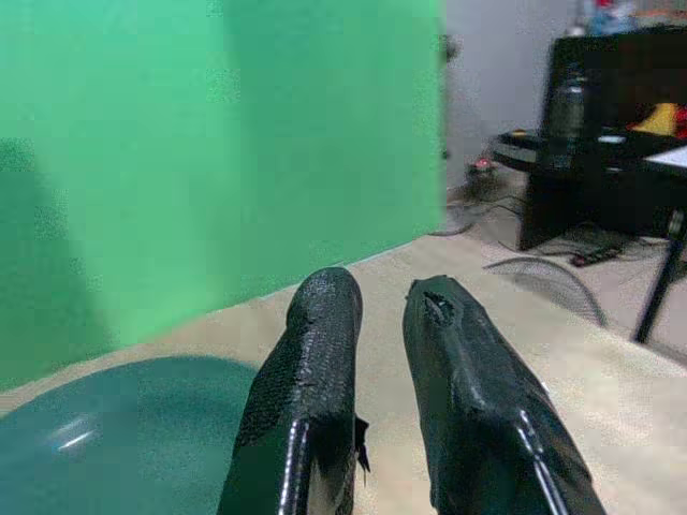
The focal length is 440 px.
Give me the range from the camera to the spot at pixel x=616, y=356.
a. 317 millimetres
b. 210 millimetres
a
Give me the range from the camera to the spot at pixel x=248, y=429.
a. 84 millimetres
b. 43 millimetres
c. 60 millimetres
c
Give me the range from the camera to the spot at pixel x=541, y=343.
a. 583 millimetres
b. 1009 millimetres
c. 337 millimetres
c
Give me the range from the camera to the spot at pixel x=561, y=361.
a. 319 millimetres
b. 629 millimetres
a
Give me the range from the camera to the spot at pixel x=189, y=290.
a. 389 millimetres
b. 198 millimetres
a
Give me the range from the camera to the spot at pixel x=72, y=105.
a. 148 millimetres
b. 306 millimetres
b
